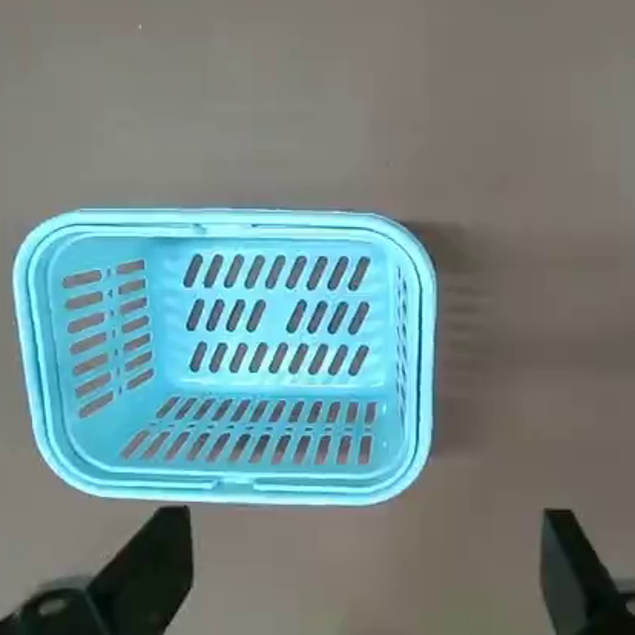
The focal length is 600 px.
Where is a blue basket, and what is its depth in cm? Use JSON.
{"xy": [220, 355], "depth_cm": 64.9}
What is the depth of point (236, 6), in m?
0.569
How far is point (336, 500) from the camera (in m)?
0.483
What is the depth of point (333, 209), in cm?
61.1
